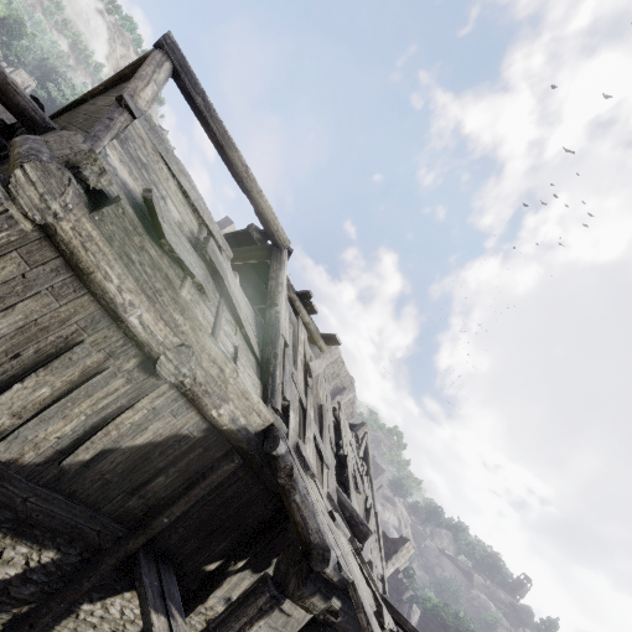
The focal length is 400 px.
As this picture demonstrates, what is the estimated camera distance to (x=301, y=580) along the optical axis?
203 inches

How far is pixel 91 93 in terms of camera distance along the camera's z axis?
8.81m

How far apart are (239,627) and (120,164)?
19.4 feet

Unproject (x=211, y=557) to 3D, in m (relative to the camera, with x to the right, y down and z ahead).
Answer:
(-2.03, 4.63, 7.28)

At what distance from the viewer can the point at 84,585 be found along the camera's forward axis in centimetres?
569

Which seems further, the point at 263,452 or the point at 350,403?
the point at 350,403

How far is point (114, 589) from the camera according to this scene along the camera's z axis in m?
6.18

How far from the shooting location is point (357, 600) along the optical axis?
522cm

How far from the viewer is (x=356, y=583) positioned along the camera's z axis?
5.44 metres

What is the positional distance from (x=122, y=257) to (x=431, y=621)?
40295 millimetres

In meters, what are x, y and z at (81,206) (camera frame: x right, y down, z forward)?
(-2.45, -1.13, 4.00)

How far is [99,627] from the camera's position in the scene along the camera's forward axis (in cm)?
631

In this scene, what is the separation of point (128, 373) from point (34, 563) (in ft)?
10.1

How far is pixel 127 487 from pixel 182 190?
461 cm

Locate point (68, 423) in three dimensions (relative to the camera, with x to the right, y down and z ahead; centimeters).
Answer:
(-310, 134, 470)

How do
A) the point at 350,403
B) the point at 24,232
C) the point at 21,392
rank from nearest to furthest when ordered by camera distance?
the point at 24,232
the point at 21,392
the point at 350,403

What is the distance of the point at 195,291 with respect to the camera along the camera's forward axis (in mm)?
5630

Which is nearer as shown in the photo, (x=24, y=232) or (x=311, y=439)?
(x=24, y=232)

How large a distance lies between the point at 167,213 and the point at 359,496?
10406 millimetres

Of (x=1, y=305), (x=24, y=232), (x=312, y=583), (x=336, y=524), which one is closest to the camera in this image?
(x=24, y=232)

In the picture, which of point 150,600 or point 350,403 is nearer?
point 150,600

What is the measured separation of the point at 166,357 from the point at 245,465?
9.41ft

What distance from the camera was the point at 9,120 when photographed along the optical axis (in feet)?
62.2
